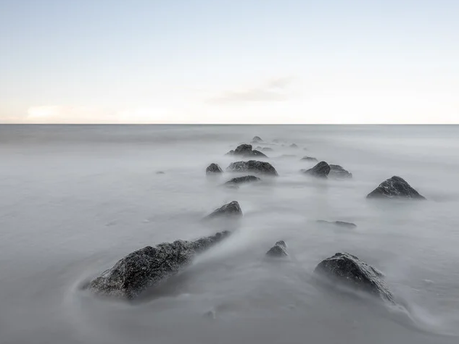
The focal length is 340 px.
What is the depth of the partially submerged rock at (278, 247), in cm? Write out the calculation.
Endpoints: (265, 254), (287, 254)
Real size ≈ 33.5 cm
Size in pixels = 287 - 265 = 22 px
Distance from the camera = focal length · real size / size in pixels = 340 · 33.5 / 22 = 517.7 cm
